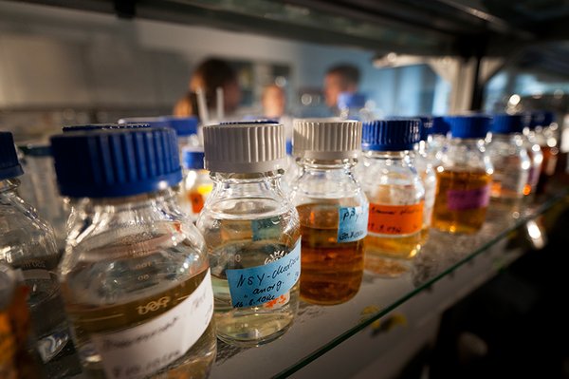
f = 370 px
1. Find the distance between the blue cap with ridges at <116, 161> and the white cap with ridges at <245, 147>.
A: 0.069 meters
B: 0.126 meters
A
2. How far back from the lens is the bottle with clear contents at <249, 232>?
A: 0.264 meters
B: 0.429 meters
A
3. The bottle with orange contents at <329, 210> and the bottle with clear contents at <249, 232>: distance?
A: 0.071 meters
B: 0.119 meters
A
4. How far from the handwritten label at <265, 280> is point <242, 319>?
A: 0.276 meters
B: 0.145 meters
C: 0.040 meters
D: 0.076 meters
C
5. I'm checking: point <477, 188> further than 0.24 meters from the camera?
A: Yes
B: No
A
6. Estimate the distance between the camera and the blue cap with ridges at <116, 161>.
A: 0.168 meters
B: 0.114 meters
A
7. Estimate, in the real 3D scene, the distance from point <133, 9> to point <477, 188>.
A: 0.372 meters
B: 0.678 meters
A
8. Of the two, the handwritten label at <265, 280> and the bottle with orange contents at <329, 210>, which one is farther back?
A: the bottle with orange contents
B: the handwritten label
A
